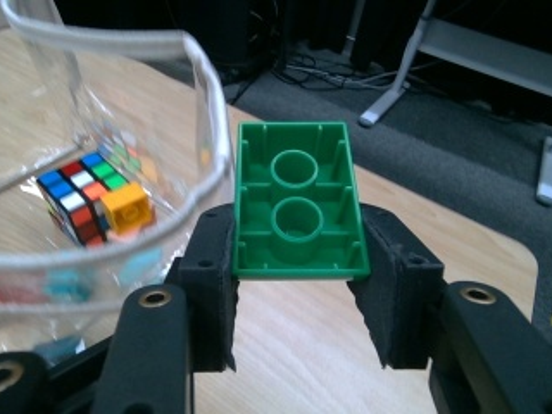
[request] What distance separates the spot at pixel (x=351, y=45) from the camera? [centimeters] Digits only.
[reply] 213.5
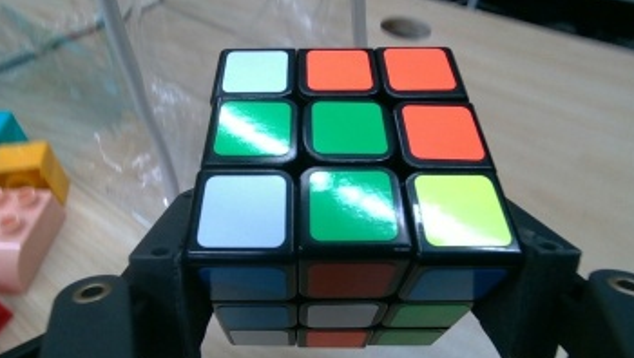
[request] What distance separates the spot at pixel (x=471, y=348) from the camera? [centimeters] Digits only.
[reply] 17.5
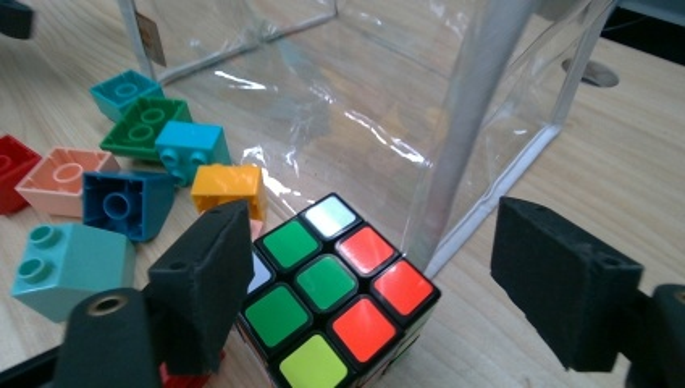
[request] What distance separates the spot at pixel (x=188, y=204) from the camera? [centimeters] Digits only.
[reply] 20.0
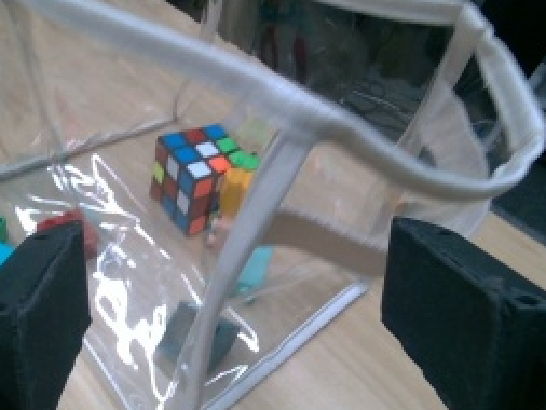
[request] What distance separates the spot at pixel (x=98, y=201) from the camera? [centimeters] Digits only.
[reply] 35.3
